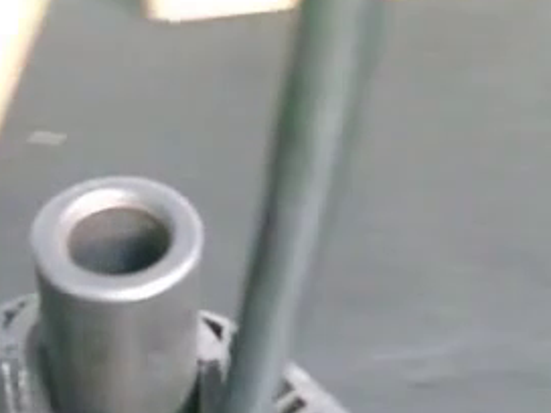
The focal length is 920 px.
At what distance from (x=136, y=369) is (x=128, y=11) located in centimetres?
38.0

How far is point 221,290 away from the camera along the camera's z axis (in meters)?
0.332

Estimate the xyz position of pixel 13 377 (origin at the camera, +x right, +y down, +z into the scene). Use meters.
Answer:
(-0.032, 0.021, 0.109)

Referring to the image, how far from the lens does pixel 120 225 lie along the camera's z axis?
0.350ft

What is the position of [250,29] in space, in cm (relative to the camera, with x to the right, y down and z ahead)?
(-1.2, -8.5, 44.4)

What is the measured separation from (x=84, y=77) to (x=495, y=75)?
0.182 metres

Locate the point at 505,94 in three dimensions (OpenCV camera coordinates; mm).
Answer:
(94, -47, 400)

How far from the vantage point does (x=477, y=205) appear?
0.357 metres

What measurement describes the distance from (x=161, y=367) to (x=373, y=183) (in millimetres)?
268

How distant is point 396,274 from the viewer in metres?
0.336

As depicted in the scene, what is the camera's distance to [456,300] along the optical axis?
1.075ft

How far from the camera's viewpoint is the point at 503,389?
0.994 feet

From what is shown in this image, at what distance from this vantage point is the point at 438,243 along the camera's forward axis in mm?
345

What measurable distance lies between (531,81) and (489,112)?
0.089 feet

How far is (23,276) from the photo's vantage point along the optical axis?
33.9 cm

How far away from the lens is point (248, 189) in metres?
0.367
